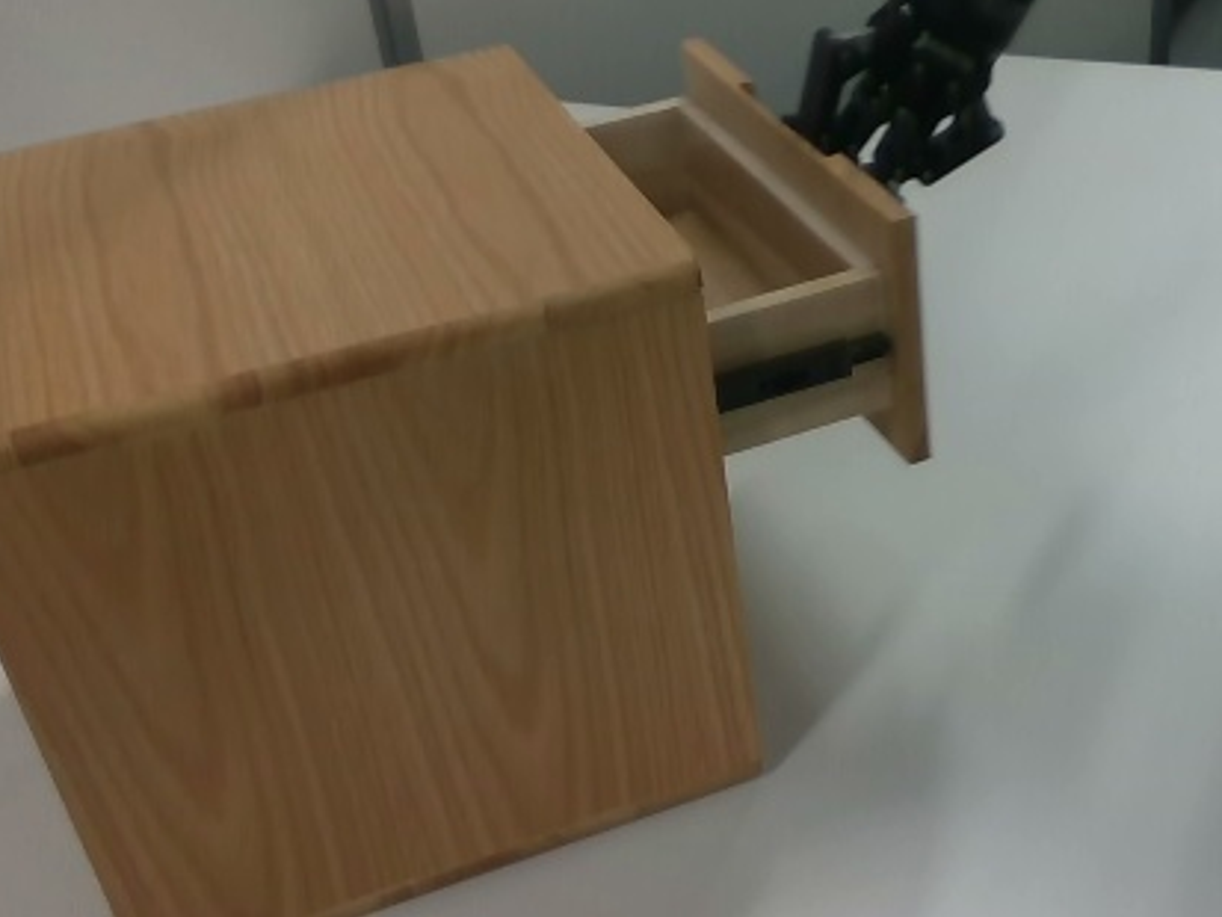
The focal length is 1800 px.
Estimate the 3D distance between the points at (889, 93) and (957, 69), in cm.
4.4
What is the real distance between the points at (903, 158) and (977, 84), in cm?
5.9
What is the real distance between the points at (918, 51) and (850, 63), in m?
0.041
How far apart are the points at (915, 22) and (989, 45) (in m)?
0.043
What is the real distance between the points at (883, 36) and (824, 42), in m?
0.033
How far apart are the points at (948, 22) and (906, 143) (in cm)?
7.9
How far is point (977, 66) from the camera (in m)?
1.024
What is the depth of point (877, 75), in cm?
100.6
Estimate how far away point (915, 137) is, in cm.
102.8
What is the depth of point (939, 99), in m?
1.018
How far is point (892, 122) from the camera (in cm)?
101.6
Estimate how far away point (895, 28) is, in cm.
99.1
